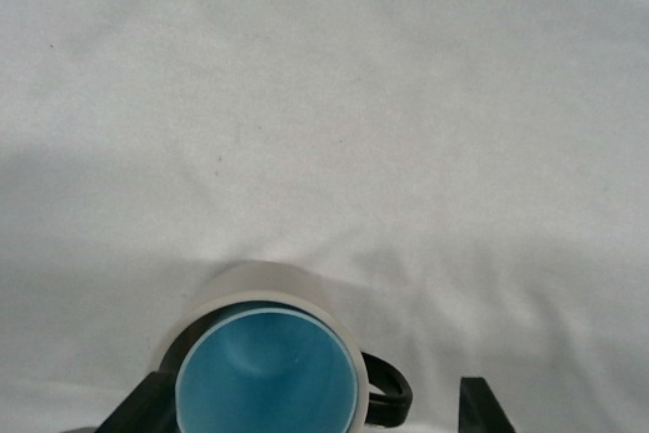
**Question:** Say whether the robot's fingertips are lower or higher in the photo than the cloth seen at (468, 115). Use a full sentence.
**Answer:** The robot's fingertips are lower in the photo.

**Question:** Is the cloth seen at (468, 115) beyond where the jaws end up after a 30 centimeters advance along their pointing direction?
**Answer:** no

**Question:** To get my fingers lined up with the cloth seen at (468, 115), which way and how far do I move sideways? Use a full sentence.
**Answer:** The lateral shift required before the jaws line up with the cloth seen at (468, 115) is 8.2 centimeters right.

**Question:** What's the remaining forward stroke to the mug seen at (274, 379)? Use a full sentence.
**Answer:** In the gripper's forward direction, the gap from the tips to the mug seen at (274, 379) measures 8.9 centimeters.

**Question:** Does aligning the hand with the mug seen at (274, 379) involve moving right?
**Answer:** no

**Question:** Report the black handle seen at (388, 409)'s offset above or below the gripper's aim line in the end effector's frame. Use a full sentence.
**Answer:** The TCP, moving up or down in the end effector's frame to center on the black handle seen at (388, 409), needs to go 4.7 centimeters down.

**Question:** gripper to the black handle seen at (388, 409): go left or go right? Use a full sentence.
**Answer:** In the photo, the black handle seen at (388, 409) is found to the right of the gripper.

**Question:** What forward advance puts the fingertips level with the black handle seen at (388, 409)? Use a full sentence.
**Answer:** The axial distance from the jaws to the black handle seen at (388, 409) is 8.5 centimeters.

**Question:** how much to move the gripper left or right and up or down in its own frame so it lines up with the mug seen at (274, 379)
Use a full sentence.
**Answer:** To line the gripper up with the mug seen at (274, 379) in its own frame, it should move 2.9 centimeters left and 3.3 centimeters down.

